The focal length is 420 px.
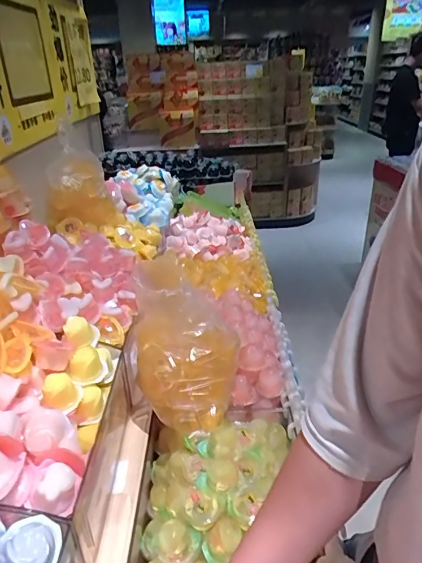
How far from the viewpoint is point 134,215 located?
1296 mm

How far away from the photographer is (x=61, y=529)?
0.417 m

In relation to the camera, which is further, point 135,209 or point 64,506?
point 135,209

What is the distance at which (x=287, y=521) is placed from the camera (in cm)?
39.4

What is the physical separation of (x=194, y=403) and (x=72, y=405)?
7.49 inches

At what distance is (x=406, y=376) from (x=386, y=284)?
0.251 feet

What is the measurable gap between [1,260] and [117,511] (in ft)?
1.416

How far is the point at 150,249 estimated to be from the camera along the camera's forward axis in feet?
3.761

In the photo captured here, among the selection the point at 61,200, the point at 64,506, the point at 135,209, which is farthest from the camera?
the point at 135,209

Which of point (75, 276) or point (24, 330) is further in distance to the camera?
point (75, 276)

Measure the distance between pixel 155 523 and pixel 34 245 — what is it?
52.3cm

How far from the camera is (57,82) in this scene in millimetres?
1428

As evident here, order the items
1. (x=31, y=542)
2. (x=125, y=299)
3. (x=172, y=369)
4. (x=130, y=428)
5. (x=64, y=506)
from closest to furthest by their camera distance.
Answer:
1. (x=31, y=542)
2. (x=64, y=506)
3. (x=172, y=369)
4. (x=130, y=428)
5. (x=125, y=299)

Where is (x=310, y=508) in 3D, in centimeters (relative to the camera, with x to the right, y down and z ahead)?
(9.4, 21.4, 39.1)

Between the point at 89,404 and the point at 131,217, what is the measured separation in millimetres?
784

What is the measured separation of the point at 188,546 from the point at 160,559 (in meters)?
0.040

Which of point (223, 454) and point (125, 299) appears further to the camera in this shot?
point (125, 299)

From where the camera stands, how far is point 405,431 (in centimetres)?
37.1

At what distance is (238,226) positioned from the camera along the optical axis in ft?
4.902

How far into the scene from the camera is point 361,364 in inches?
14.81

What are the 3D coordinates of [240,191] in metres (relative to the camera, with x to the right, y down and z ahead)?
(0.140, -0.428, 2.030)

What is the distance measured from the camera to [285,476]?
16.43 inches

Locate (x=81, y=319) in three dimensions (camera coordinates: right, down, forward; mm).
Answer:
(-203, 61, 662)
